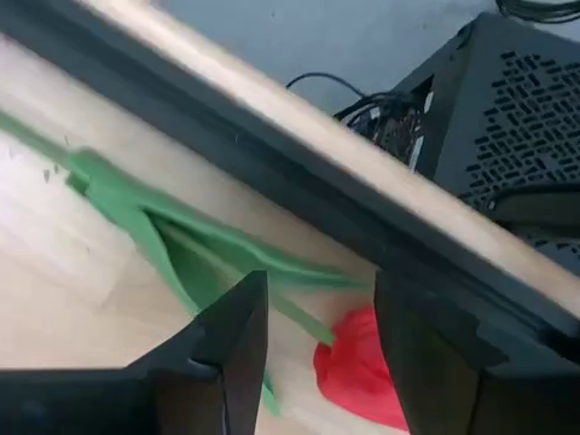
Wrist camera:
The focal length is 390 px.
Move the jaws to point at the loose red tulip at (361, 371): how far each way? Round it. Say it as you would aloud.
One inch to the right; one inch down
